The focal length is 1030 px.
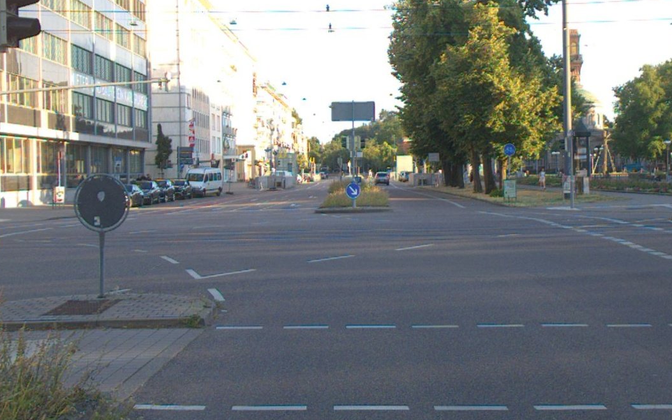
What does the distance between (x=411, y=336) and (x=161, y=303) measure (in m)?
3.42

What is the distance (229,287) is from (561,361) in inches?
271

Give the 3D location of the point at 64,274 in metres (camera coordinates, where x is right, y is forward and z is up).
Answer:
(-4.52, 17.42, -1.02)

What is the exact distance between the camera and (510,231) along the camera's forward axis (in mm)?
25346

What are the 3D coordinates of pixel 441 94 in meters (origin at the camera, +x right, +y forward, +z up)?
(6.26, 60.35, 6.52)

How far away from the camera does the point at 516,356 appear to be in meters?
9.03

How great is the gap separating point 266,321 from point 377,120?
119 ft

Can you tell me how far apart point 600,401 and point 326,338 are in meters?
3.67

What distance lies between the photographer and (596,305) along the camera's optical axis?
1252 centimetres

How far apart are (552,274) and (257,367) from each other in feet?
28.0

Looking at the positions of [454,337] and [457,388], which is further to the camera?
[454,337]

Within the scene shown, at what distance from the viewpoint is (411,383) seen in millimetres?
7914

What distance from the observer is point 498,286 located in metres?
14.6

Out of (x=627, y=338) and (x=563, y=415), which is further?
(x=627, y=338)

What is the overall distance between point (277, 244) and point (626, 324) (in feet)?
42.0

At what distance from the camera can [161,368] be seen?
337 inches

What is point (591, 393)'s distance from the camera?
765 centimetres

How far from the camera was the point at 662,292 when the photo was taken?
1373 cm

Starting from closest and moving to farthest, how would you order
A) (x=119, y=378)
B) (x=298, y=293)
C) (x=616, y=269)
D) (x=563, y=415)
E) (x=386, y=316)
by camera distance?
(x=563, y=415)
(x=119, y=378)
(x=386, y=316)
(x=298, y=293)
(x=616, y=269)

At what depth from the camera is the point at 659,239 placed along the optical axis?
71.4 feet

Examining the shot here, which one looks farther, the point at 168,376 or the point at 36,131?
the point at 36,131

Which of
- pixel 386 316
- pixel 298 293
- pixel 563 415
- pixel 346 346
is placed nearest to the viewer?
pixel 563 415

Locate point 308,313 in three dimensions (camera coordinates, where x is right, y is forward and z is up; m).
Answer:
(-0.31, 12.00, -1.14)
